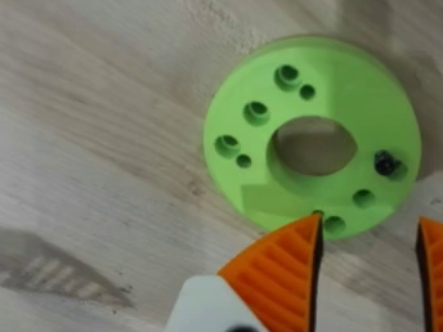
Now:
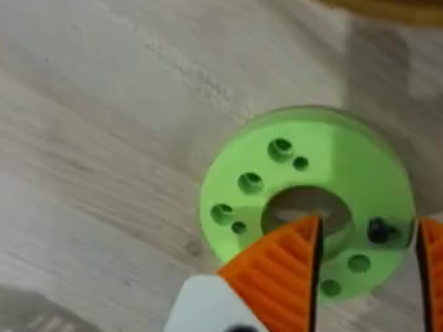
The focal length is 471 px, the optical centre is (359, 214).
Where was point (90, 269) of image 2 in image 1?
[89, 209]
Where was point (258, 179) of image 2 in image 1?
[263, 109]
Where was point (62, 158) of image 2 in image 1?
[58, 90]
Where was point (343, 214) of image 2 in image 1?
[349, 146]
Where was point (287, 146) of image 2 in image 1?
[294, 74]
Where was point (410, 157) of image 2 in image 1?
[415, 91]
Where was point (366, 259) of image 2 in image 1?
[371, 194]
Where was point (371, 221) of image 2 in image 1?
[377, 155]
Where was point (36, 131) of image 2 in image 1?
[31, 60]
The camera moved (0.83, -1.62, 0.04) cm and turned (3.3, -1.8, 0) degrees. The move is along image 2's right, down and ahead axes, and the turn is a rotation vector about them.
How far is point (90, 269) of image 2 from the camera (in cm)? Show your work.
Same point in image 1: (89, 209)
Lens distortion: small
With the camera's turn undone = (89, 209) rotated by (-3.3, 1.8, 0) degrees = (108, 236)
Disparity in y = 236 - 269 = -33 px
Pixels from centre = 236 - 214 = 22 px
Depth = (focal length * move down - pixels from centre * move ahead) / disparity = (471 * (-1.62) - 22 * 0.04) / (-33) = (-763.02 - 0.88) / (-33) = -763.9 / (-33) = 23.1 cm
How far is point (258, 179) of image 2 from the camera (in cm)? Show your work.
Same point in image 1: (263, 109)
Lens distortion: small
With the camera's turn undone = (263, 109) rotated by (-3.3, 1.8, 0) degrees = (279, 138)
Disparity in y = 138 - 179 = -41 px
Pixels from centre = 138 - 214 = -76 px
Depth = (focal length * move down - pixels from centre * move ahead) / disparity = (471 * (-1.62) - (-76) * 0.04) / (-41) = (-763.02 - (-3.04)) / (-41) = -759.98 / (-41) = 18.5 cm
